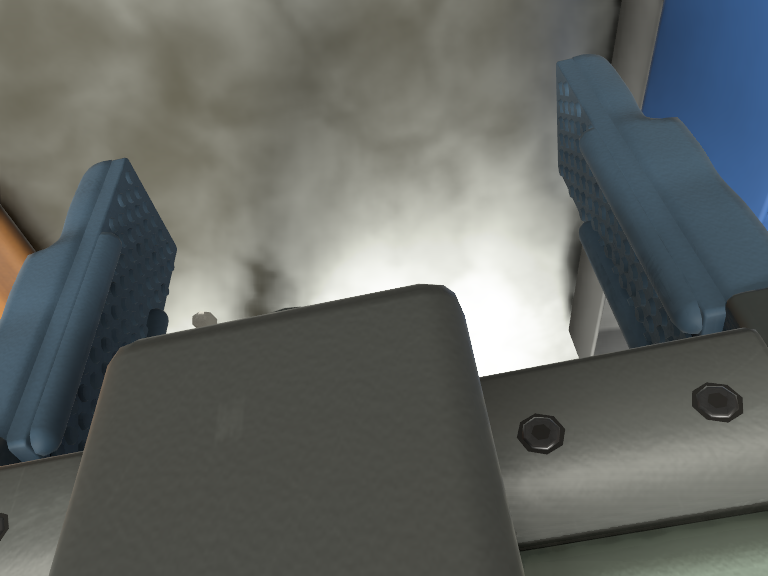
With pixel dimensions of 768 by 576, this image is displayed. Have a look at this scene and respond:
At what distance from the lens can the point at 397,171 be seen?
1.352 feet

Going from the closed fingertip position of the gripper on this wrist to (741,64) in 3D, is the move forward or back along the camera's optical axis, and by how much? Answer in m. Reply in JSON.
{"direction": "forward", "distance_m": 0.108}

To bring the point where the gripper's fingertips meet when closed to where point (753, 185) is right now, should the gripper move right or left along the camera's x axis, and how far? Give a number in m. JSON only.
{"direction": "right", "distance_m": 0.159}

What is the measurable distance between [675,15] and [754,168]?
76mm

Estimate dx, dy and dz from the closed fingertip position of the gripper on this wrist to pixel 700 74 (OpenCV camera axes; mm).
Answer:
(143, -62, 131)

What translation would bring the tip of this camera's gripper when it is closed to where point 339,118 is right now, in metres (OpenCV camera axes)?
(-0.018, -0.068, 0.229)

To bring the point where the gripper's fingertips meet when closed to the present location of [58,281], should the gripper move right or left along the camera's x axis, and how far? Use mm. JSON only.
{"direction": "left", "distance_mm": 50}

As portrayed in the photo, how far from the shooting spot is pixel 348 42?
0.354 m

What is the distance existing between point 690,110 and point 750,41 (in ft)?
0.149

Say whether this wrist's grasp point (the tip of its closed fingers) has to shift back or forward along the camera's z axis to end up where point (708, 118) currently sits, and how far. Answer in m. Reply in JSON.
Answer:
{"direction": "forward", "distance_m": 0.134}

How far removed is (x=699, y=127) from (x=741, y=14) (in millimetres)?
52

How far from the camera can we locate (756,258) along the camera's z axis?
9.2 centimetres

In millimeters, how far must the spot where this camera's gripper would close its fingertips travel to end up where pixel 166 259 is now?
50

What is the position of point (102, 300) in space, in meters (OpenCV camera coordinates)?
(-0.050, 0.002, 0.120)

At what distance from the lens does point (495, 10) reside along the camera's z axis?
0.348 meters

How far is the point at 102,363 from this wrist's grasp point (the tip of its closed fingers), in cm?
7.0

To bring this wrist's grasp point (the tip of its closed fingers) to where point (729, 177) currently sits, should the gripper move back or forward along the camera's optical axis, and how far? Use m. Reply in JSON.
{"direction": "forward", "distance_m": 0.131}

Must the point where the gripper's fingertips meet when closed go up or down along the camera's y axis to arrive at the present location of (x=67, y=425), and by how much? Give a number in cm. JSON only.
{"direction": "down", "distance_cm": 5.1}

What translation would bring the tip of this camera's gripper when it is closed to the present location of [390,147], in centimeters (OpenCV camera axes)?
(1.2, -5.4, 24.5)

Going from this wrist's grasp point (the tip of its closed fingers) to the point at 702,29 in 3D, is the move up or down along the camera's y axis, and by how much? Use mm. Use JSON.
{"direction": "up", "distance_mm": 78}
